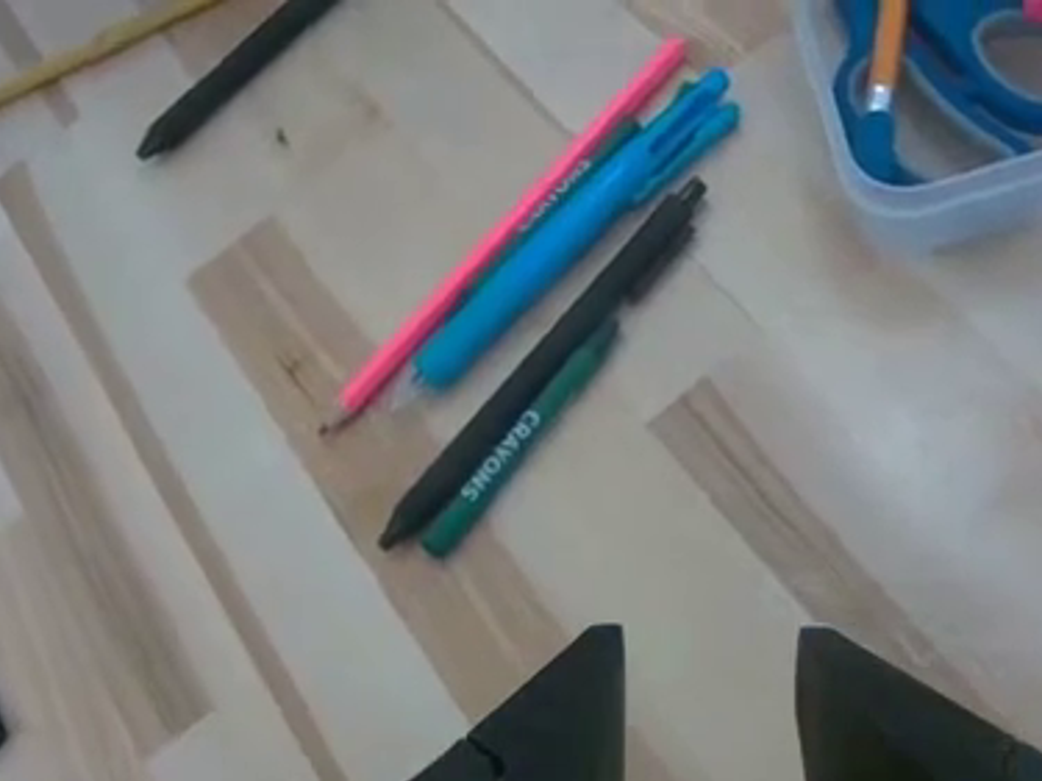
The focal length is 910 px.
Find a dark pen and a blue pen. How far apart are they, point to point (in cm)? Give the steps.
Dark pen: at (643, 259), depth ≈ 27.0 cm
Blue pen: at (698, 120), depth ≈ 27.6 cm
Gap across the image ≈ 4.8 cm
Depth gap = 27.6 − 27.0 = 0.6 cm
Distance = √(gap across the image² + depth gap²) = √(4.8² + 0.6²) = 4.8 cm
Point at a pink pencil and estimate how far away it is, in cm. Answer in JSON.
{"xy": [404, 346], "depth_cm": 28.0}
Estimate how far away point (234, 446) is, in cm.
28.8
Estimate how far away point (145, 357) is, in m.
0.306
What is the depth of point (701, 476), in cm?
25.3
